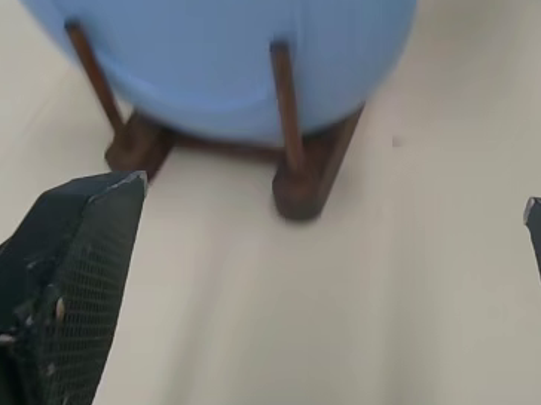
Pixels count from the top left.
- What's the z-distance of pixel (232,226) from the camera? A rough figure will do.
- Roughly 28 cm.
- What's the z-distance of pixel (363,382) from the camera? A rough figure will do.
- Roughly 23 cm.
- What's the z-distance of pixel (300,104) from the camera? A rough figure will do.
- Roughly 23 cm.
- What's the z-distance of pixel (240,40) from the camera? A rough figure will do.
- Roughly 21 cm.
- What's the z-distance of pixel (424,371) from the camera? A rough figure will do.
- Roughly 23 cm.
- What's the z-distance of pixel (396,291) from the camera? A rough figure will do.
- Roughly 25 cm.
